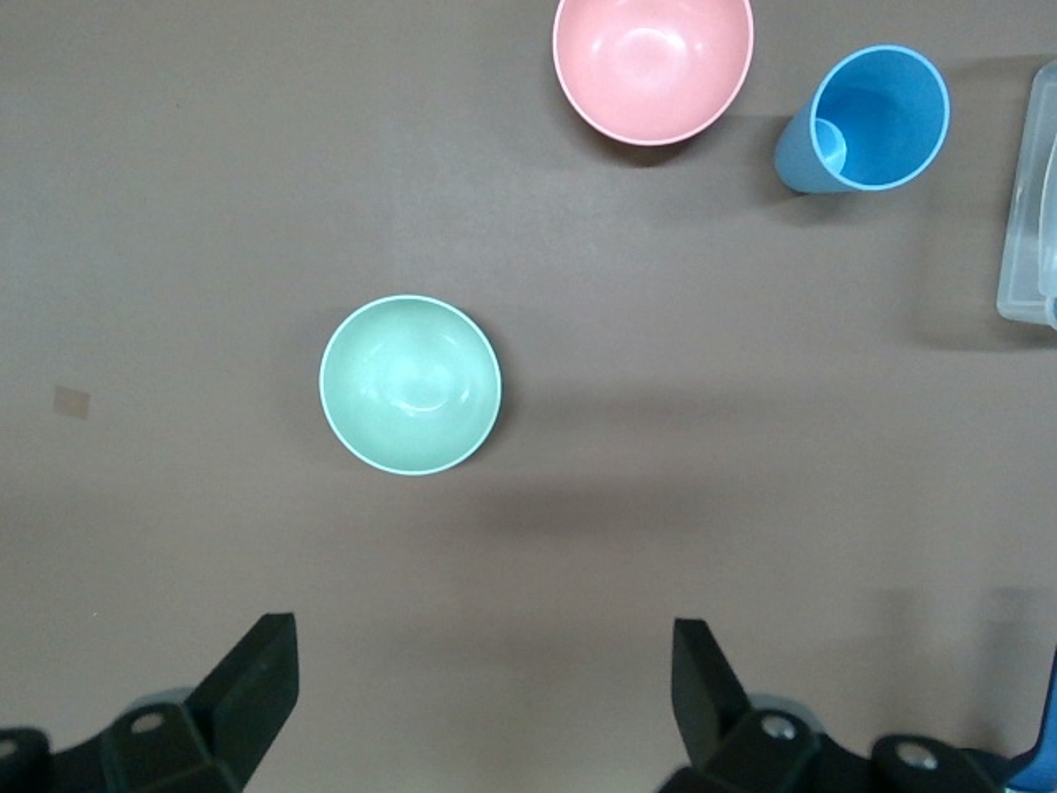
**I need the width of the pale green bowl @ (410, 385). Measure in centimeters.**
about 13.8 centimeters

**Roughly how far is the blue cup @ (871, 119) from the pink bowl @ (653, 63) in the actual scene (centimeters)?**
about 15.9 centimeters

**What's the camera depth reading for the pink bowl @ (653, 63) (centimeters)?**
about 46.8 centimeters

